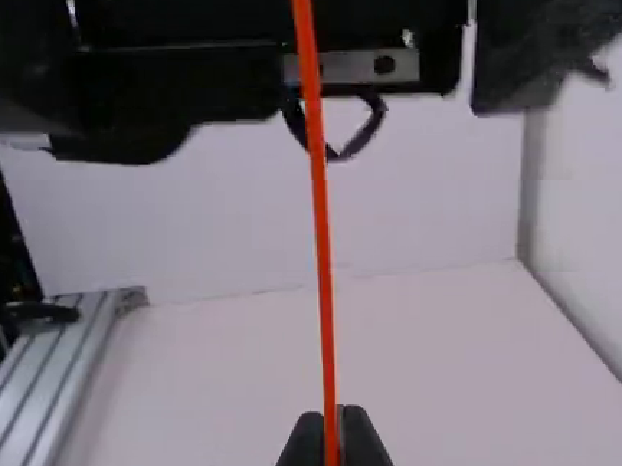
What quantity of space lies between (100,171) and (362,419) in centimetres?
80.5

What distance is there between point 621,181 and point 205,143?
550mm

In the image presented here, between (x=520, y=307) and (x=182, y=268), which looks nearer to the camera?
(x=520, y=307)

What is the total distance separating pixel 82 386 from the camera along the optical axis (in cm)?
71.8

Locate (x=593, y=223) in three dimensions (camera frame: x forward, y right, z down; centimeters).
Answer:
(73.6, 37.6, -1.2)

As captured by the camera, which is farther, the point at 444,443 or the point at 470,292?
the point at 470,292

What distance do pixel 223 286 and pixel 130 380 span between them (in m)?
0.217

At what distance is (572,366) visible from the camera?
2.297 feet

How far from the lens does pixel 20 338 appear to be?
801mm

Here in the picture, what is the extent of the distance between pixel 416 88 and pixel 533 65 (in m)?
0.060

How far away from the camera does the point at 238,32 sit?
0.141 meters

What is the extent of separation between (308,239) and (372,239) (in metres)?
0.101

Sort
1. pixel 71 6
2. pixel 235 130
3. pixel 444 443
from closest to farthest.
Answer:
pixel 71 6 < pixel 444 443 < pixel 235 130

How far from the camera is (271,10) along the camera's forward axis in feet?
0.459

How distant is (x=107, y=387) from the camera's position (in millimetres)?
745

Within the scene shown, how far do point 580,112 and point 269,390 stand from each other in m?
0.546

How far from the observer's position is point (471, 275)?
2.986 feet

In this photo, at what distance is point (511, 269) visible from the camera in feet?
2.996

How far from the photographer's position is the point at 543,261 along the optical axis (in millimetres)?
890

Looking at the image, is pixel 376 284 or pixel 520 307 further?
pixel 376 284

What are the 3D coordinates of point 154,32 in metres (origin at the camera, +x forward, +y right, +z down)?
(0.142, -0.039, -0.050)

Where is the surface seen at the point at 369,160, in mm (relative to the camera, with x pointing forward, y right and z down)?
(843, 87, -109)

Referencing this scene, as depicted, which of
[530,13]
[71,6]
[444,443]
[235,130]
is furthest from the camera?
[235,130]
